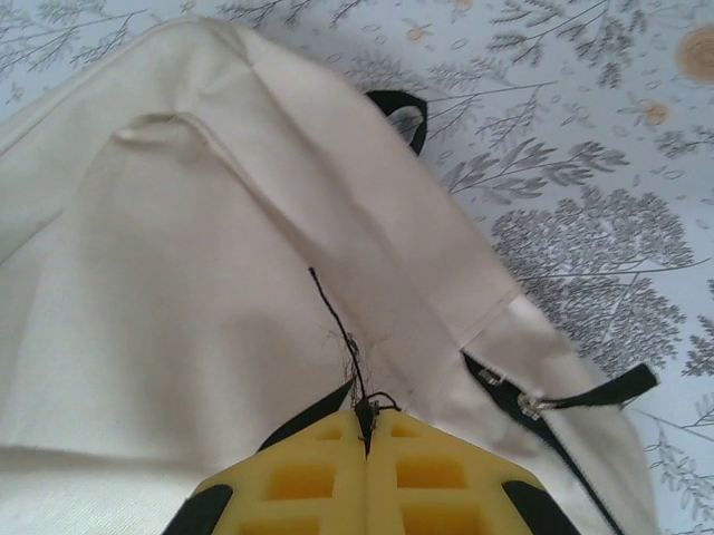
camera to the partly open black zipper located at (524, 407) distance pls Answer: ~0.174 m
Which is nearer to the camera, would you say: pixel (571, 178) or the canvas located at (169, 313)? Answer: the canvas located at (169, 313)
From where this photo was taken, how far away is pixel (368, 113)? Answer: ~0.213 m
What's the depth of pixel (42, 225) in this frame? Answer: ~0.211 m
